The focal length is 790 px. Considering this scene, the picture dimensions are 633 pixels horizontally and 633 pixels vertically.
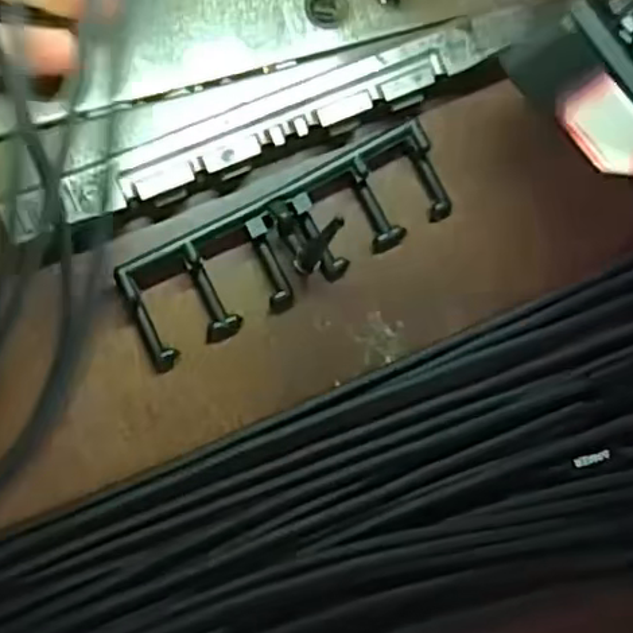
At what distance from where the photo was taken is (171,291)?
9.80 inches

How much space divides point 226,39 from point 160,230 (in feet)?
0.216

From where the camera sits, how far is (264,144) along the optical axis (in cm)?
23.7

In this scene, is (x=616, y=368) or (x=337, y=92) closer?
(x=337, y=92)

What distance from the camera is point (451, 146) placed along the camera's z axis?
266 millimetres

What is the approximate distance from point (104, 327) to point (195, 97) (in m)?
0.080

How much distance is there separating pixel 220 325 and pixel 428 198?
81mm

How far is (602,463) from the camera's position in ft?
0.867

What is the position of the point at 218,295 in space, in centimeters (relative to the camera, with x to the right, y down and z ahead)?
(-3.2, -0.7, 25.3)

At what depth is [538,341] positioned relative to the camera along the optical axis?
0.871ft

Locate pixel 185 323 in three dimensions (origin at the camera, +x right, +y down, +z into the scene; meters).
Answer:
(-0.042, 0.002, 0.250)

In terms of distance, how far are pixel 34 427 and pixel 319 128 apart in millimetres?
127

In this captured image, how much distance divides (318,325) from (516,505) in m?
0.088

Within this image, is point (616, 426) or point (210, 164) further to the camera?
point (616, 426)

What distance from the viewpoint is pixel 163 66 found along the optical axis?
248 millimetres

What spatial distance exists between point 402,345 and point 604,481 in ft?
0.254

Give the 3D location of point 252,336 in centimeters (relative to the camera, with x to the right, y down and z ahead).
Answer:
(-2.1, 0.6, 25.5)

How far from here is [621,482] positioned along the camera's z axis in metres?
0.266

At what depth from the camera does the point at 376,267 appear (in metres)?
0.263

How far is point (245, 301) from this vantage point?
0.255 meters
